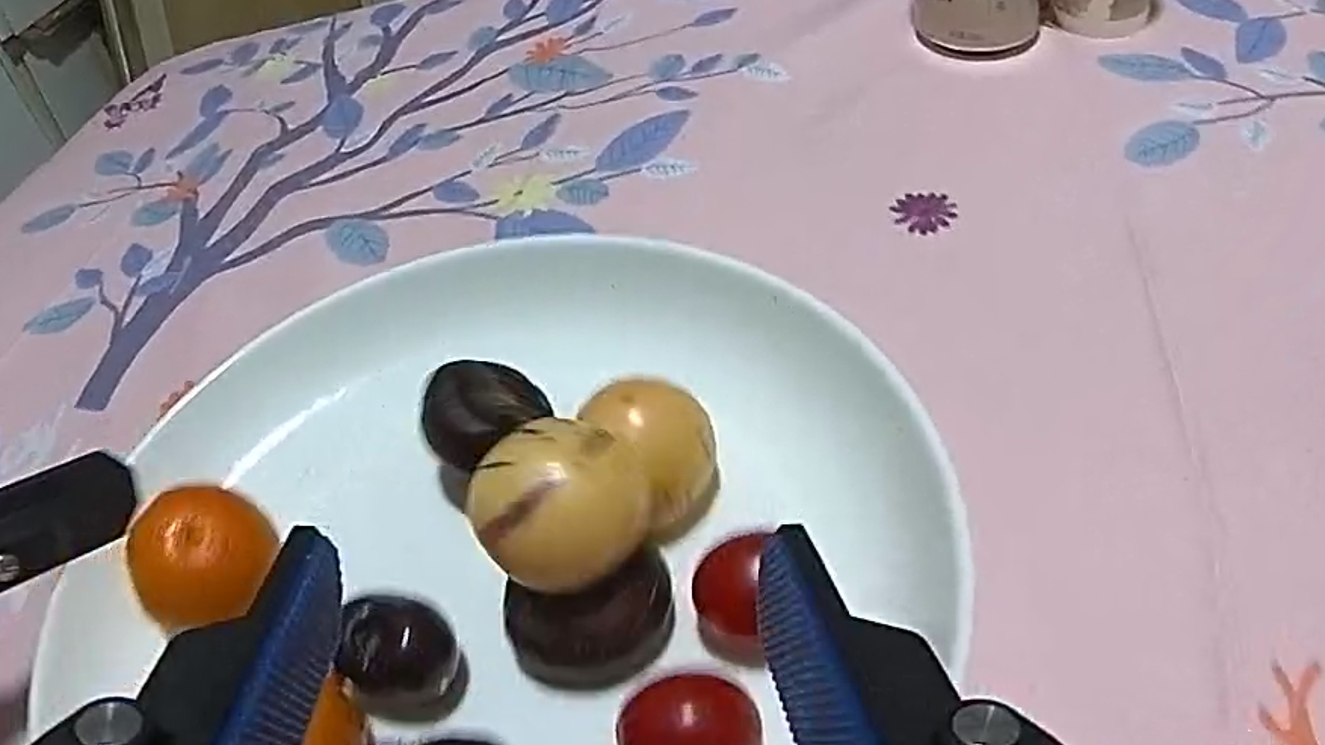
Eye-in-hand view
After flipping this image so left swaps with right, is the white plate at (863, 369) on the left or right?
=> Left
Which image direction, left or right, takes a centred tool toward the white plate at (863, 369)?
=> Right
